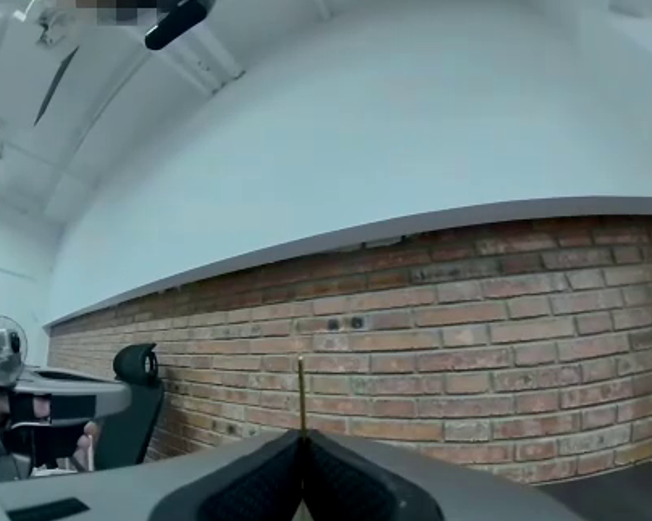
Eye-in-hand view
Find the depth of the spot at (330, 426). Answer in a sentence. The range from the camera to the spot at (330, 426) is 56.5 cm.
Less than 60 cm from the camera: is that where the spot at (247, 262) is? No.
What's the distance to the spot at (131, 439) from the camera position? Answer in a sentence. The picture puts the spot at (131, 439) at a depth of 56.3 cm.
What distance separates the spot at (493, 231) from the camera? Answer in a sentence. The distance from the camera to the spot at (493, 231) is 61.4 cm.
